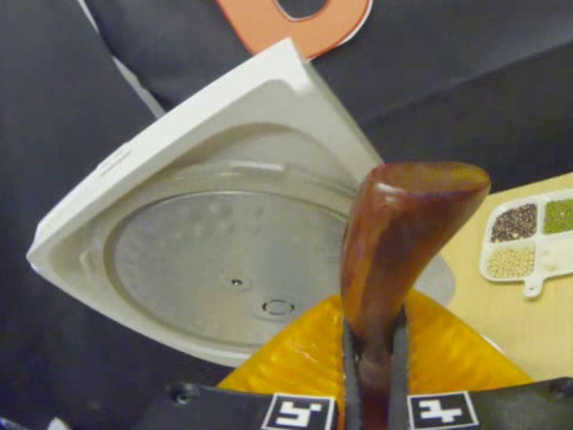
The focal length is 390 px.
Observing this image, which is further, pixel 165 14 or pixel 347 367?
pixel 165 14

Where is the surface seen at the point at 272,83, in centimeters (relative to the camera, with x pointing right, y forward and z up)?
(-0.6, 12.3, 5.0)

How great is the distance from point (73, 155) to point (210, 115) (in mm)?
664

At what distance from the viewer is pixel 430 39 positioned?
0.503 meters

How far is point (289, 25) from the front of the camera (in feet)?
1.896

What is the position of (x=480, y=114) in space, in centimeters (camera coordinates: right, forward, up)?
(31.3, 54.3, 18.0)

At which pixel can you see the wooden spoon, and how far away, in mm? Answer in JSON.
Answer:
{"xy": [392, 248], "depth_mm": 94}

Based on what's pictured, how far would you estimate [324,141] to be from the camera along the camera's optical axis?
140 mm

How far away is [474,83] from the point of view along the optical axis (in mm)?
516

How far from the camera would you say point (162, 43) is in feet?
2.156

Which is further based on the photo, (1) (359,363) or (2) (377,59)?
(2) (377,59)

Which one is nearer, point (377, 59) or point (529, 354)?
point (529, 354)

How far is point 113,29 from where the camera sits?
0.644m

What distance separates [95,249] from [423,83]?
1.816 ft

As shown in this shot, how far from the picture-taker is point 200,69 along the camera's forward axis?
0.678m

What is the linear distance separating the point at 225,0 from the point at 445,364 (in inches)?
27.33

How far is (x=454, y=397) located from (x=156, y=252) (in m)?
0.163

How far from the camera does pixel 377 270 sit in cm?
10.1
